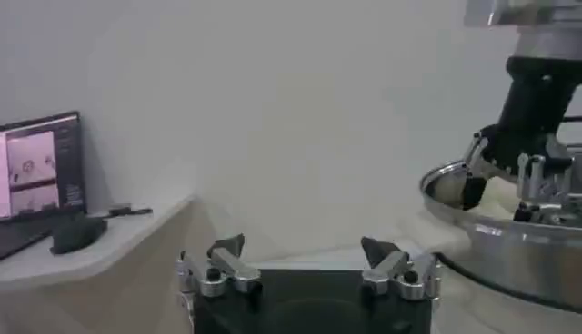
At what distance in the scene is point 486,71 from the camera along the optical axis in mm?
613

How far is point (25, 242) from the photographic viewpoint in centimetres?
55.4

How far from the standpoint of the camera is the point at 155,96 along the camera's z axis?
2.327ft

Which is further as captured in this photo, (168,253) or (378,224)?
(168,253)

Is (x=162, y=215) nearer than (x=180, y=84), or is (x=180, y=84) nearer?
(x=162, y=215)

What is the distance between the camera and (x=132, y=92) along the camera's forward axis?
0.713m

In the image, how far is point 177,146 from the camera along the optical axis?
2.383 ft

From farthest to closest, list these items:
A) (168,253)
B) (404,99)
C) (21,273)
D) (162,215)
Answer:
(168,253), (404,99), (162,215), (21,273)

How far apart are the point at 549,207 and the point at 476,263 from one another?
8.3 cm

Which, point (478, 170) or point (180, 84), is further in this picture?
point (180, 84)

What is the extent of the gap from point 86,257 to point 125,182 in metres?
0.357

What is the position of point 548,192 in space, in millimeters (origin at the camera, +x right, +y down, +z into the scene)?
(236, 23, 270)

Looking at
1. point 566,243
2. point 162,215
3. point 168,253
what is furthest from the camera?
point 168,253

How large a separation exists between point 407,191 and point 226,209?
43.3 cm

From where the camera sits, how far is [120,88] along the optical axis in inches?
28.14

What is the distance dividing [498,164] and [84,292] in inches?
40.09

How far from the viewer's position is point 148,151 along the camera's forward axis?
736mm

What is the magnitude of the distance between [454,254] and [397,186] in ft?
1.248

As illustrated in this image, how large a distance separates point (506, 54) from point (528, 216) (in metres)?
0.472

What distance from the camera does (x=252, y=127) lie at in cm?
69.7

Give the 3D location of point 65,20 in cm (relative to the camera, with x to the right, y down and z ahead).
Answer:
(-52.5, -34.7, 70.1)

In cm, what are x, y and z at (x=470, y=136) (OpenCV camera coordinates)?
(39.3, -6.7, 64.5)

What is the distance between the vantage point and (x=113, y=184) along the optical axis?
762 mm
